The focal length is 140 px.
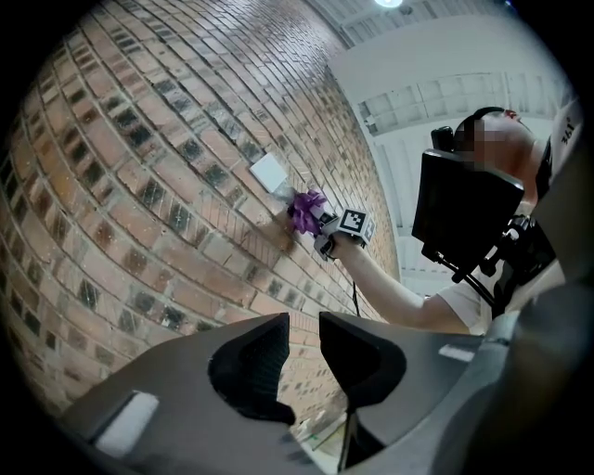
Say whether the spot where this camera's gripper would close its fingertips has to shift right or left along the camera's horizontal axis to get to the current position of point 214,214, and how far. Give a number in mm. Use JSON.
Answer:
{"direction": "left", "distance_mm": 193}

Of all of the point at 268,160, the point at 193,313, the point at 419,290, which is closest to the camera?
the point at 193,313

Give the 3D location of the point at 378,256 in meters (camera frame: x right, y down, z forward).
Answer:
(0.678, 0.158, 1.091)

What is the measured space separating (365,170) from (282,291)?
38.18 inches

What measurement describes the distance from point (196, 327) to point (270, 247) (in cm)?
27.5

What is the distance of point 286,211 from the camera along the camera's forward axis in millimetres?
420

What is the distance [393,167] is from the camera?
132.8cm

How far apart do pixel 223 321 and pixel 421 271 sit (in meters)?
3.370

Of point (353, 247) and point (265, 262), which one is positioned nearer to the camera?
point (353, 247)

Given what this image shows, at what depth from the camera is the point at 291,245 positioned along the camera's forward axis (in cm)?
43.8

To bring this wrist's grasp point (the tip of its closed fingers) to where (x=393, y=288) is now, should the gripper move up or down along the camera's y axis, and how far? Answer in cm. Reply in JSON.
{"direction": "down", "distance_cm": 6.6}

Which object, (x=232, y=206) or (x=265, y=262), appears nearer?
(x=232, y=206)

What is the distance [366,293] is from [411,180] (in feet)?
5.689

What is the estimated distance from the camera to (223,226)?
29.6 cm

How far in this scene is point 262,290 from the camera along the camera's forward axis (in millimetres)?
366

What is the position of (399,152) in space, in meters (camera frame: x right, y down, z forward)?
(1.080, -0.913, 1.167)

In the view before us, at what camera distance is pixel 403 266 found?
2.468 m

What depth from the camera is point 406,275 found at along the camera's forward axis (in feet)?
8.193

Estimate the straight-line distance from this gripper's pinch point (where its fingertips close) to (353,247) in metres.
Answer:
0.258

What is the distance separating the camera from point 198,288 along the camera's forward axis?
0.841 ft

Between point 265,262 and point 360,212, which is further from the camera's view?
point 265,262

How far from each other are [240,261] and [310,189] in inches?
12.39

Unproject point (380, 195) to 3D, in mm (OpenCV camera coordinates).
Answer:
(738, -386, 1134)

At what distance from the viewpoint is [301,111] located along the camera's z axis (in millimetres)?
454

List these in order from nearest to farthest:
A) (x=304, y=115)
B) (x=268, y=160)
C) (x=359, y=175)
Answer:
1. (x=268, y=160)
2. (x=304, y=115)
3. (x=359, y=175)

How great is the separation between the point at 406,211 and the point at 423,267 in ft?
4.801

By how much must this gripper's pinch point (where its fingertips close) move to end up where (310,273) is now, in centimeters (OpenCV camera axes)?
(3.6, 7.5, 38.9)
